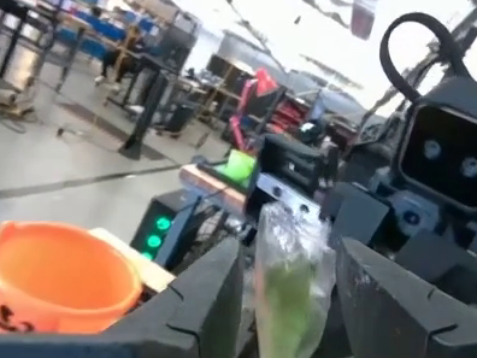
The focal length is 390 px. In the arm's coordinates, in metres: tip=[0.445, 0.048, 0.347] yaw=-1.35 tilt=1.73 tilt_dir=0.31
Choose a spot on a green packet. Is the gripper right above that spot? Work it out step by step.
Green packet: pixel (284, 289)
Where the gripper would land: (283, 277)
Error right in the image ≈ 0.002 m
Error up in the image ≈ 0.002 m
Image right, in the arm's axes = (cos(yaw), sin(yaw)) = (cos(-1.35), sin(-1.35)) = (0.219, -0.976)
Image up, in the arm's axes = (-sin(yaw), cos(yaw)) = (0.976, 0.219)
Move = error right * image right + error up * image up = 0.002 * (0.219, -0.976) + 0.002 * (0.976, 0.219) = (0.002, -0.002) m
New position = tip + move = (0.445, 0.048) + (0.002, -0.002) = (0.447, 0.046) m
Length of the move = sqrt(0.002^2 + (-0.002)^2) = 0.003 m
Lined up (within 0.02 m)? 0.003 < 0.02, so yes
